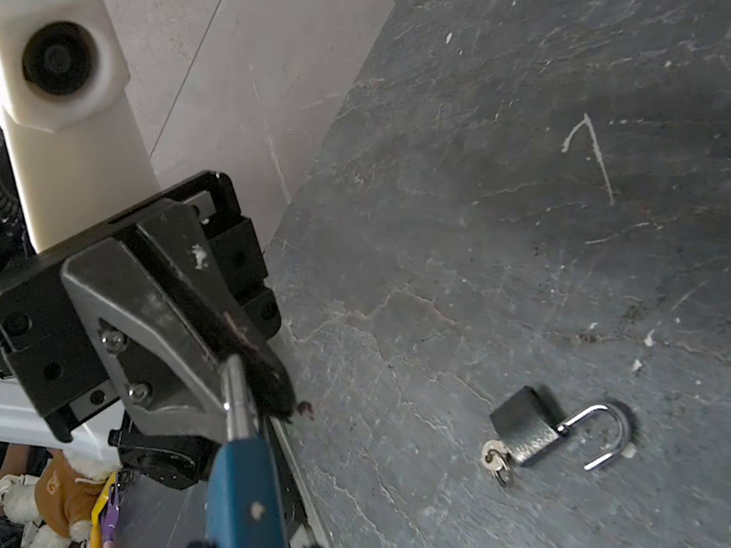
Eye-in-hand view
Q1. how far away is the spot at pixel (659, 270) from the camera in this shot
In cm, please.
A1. 29.6 cm

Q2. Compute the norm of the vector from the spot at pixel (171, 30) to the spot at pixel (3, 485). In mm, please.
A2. 890 mm

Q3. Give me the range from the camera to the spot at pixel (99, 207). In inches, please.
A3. 6.5 in

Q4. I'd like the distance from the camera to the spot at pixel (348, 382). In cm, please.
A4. 44.9 cm

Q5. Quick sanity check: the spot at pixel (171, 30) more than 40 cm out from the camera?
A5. yes

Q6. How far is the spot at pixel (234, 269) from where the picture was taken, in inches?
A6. 7.9 in

